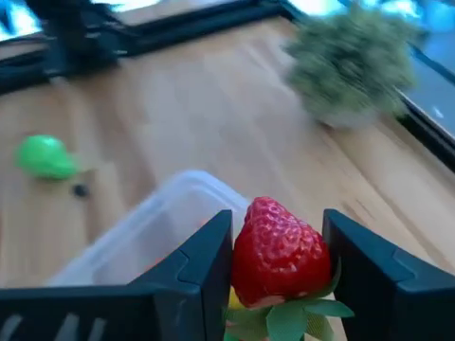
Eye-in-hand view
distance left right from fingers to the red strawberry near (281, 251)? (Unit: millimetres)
left by 2 millimeters
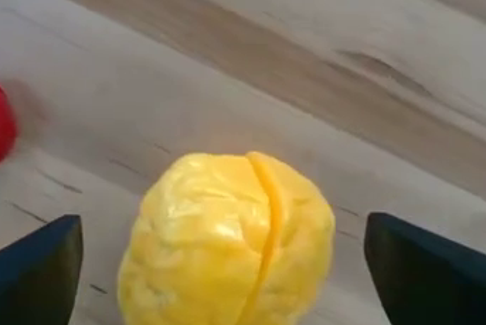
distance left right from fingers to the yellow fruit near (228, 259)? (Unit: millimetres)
left by 2 millimeters
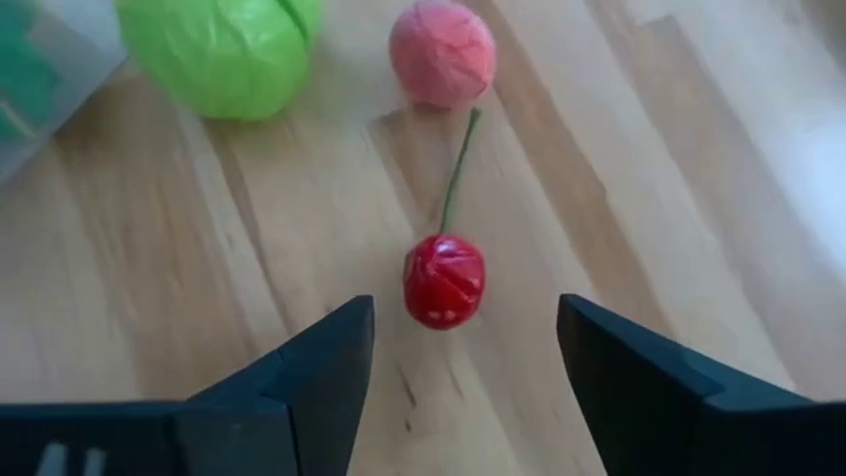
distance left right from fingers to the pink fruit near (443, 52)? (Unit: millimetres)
left by 7 millimeters
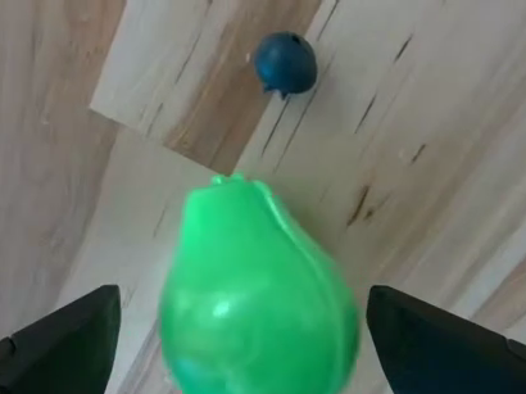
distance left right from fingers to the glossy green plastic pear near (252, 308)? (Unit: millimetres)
left by 2 millimeters
